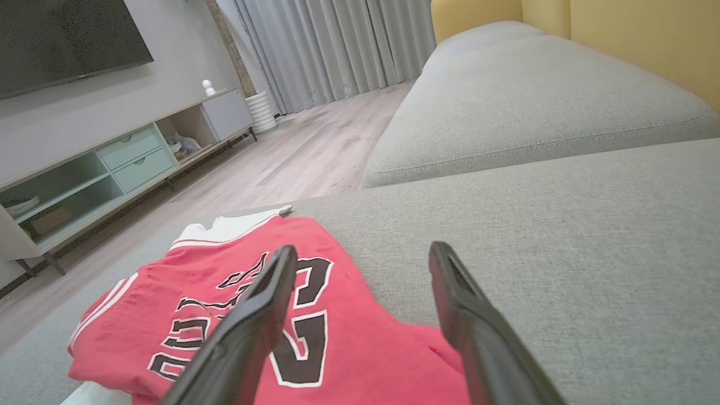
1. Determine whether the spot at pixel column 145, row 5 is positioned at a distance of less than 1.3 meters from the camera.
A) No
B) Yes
A
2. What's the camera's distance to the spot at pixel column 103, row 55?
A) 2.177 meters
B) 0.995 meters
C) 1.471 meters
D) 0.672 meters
A
